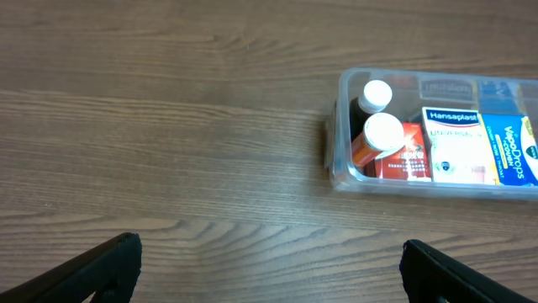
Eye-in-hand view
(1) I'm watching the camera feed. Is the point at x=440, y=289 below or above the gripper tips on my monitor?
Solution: below
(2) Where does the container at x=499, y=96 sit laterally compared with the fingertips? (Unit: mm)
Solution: 286 mm to the right
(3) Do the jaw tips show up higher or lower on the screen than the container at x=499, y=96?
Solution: lower
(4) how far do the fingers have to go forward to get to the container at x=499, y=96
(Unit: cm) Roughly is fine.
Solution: approx. 26 cm
